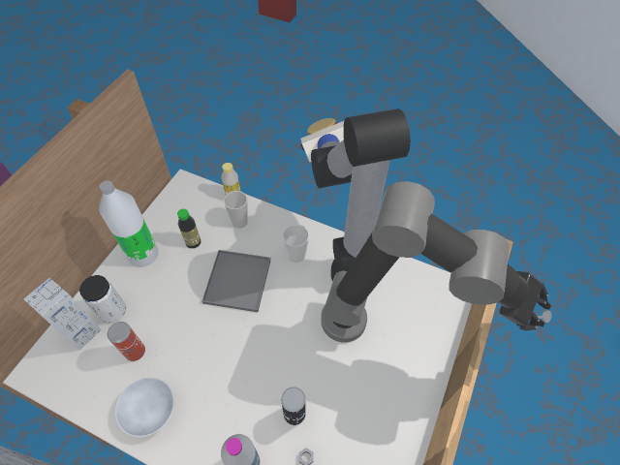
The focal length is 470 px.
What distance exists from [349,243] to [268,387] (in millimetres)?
407

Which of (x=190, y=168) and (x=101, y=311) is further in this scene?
(x=190, y=168)

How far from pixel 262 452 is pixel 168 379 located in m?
0.30

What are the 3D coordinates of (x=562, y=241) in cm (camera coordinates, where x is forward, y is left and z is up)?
(252.2, -134.1, -4.9)

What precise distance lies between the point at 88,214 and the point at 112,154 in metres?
0.18

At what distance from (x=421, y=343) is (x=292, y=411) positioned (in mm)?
409

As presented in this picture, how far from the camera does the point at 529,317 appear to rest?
2.937 ft

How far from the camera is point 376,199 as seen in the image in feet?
3.30

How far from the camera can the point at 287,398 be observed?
1025 mm

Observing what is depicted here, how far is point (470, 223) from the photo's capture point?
2586 millimetres

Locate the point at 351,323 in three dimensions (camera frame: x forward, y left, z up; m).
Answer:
(1.142, -0.099, -0.218)

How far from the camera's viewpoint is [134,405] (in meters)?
1.14

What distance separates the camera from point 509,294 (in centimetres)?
84.6

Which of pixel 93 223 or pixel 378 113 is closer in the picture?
pixel 378 113

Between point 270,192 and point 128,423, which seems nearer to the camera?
point 128,423

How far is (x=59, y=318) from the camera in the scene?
43.13 inches

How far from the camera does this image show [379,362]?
1.21 metres
